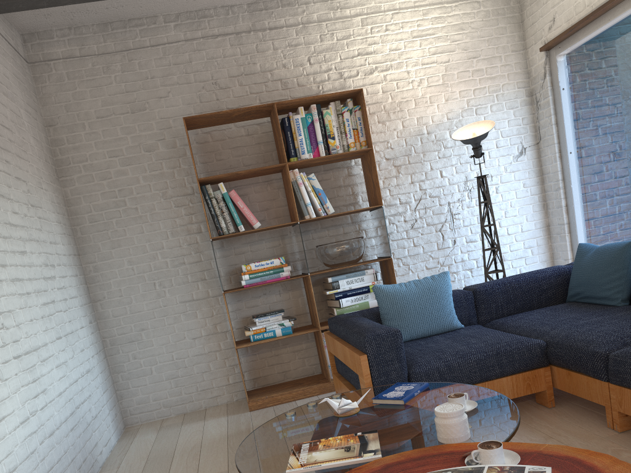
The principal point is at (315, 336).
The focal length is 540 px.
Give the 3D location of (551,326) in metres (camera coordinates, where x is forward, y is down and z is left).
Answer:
(3.07, -0.06, -1.35)

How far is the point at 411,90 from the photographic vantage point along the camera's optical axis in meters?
4.40

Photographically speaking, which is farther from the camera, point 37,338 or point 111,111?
point 111,111

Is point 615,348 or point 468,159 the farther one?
point 468,159

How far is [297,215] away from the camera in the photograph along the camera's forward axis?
3969 millimetres

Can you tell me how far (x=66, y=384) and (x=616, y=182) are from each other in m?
4.06

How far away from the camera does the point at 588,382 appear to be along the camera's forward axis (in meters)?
2.66

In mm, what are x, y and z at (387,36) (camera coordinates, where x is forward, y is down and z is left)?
(4316, -2416, -582)

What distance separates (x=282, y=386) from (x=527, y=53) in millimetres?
3457

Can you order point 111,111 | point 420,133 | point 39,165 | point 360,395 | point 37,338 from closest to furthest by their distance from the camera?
point 360,395 < point 37,338 < point 39,165 < point 111,111 < point 420,133

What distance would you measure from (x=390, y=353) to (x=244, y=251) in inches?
79.3

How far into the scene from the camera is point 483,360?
113 inches

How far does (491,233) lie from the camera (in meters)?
4.36

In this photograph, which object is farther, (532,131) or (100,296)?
(532,131)

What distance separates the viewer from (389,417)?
2125 mm

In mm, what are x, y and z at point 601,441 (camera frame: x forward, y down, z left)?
(2467, 481, -1314)

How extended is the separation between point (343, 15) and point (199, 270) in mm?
2306

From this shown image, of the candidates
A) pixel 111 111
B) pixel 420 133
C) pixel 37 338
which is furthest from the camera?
pixel 420 133

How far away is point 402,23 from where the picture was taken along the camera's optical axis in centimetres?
432

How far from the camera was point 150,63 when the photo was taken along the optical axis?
405 cm

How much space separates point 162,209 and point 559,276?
2.99m

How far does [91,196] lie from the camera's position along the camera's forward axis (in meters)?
4.10

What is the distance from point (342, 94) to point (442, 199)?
1235 mm
